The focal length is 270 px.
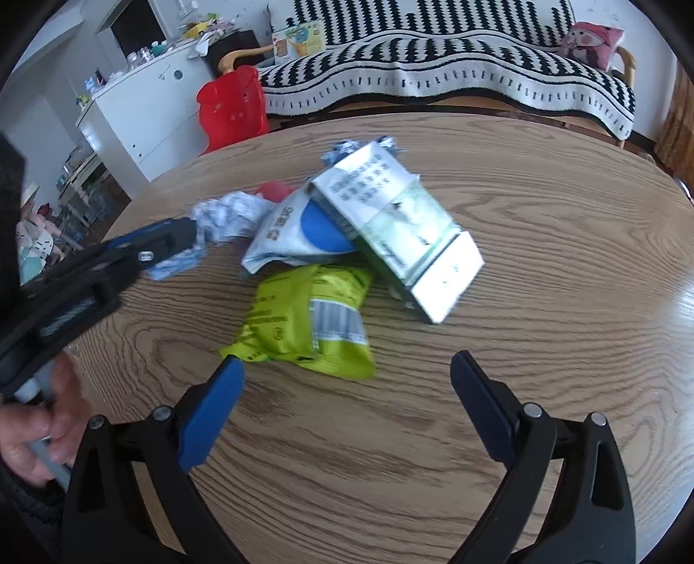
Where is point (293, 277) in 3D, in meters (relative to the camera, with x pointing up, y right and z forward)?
(0.004, -0.027, 0.132)

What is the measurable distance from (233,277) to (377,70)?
81.6 centimetres

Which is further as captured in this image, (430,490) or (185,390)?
(185,390)

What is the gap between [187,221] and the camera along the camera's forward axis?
0.13 metres

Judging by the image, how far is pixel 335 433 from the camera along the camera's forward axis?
12.8cm

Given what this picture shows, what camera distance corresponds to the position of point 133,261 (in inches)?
3.80

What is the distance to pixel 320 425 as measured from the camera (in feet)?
0.43

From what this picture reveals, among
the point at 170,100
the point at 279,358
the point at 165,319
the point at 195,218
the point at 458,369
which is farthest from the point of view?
the point at 170,100

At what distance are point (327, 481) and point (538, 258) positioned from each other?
0.19m

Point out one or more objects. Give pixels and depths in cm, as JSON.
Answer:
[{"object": "carton", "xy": [399, 226], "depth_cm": 13.3}, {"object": "lime-green bag", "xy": [304, 321], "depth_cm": 11.9}]

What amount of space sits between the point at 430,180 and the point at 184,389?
0.884ft

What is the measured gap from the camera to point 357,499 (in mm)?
105

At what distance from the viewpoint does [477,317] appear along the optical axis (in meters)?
0.14

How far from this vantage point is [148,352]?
194 millimetres

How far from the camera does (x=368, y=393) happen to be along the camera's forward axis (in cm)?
13.7

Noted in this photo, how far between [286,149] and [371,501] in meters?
0.38

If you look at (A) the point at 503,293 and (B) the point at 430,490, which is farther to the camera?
(A) the point at 503,293

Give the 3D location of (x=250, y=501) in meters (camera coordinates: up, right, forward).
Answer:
(-0.130, -0.059, 0.112)
